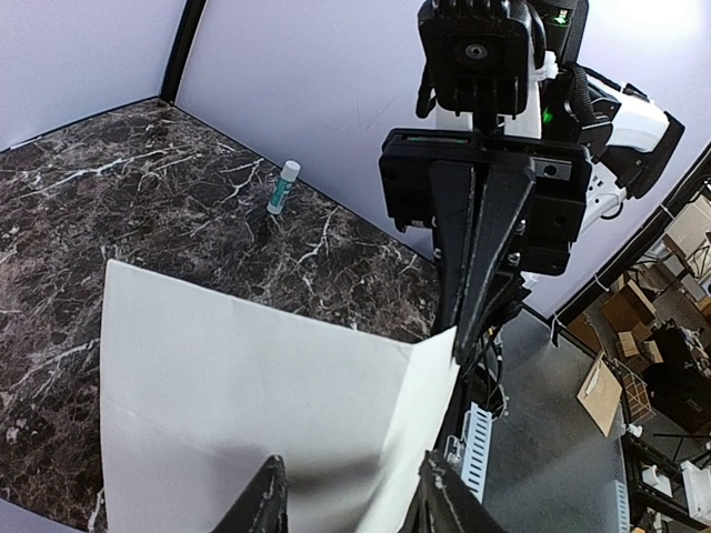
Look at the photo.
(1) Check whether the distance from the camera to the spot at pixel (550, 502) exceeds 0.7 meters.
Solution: no
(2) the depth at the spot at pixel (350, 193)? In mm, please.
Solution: 767 millimeters.
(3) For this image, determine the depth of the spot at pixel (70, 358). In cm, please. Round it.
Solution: About 30 centimeters.
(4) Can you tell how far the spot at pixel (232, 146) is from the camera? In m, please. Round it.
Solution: Roughly 0.69 meters.
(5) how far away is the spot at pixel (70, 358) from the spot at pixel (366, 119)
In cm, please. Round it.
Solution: Around 61 centimeters.
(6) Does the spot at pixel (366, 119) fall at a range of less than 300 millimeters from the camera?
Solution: no
